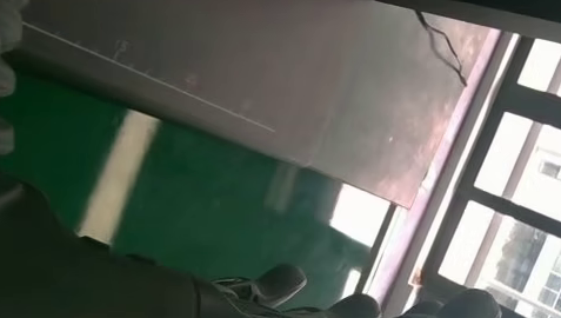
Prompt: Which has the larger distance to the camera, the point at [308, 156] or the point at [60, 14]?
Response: the point at [308, 156]

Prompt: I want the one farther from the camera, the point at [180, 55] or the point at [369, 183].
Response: the point at [369, 183]

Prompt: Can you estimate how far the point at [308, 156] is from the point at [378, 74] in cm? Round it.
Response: 11cm

